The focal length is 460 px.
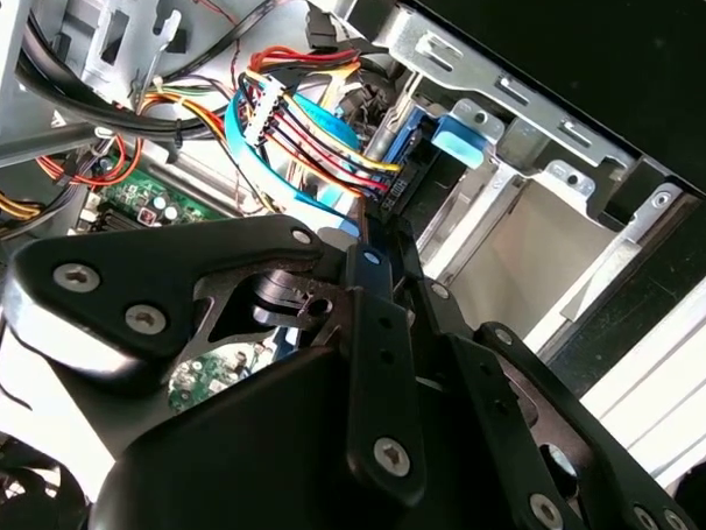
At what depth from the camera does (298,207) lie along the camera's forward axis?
0.507ft

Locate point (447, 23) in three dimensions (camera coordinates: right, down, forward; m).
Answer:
(0.025, -0.065, 0.123)

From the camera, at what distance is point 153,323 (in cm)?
7.0

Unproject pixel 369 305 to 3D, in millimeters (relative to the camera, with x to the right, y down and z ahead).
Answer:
(4, 8, 96)

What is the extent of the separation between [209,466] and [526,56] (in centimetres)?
12.0

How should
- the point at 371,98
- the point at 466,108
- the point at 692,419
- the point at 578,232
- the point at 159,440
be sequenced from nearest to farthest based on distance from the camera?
the point at 159,440 → the point at 466,108 → the point at 578,232 → the point at 371,98 → the point at 692,419

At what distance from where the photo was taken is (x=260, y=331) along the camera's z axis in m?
0.111

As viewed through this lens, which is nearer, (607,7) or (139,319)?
(139,319)

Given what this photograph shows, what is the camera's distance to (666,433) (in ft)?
1.230

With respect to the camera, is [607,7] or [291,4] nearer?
[607,7]

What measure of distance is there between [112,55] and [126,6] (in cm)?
2.6

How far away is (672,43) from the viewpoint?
11.7 cm

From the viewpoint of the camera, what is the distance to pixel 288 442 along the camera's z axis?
0.069 m

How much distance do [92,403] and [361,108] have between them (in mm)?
234

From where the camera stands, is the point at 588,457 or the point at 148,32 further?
the point at 148,32

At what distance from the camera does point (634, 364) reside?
355mm

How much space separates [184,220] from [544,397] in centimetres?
27.1

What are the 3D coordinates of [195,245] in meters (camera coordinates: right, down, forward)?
(-0.031, -0.004, 0.090)

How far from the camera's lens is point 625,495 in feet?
0.275

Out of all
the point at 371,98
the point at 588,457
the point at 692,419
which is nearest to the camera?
the point at 588,457

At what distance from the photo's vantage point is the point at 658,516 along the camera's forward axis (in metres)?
0.083

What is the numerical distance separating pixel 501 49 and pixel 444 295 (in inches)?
2.63

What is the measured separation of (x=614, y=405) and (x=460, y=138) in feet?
1.075
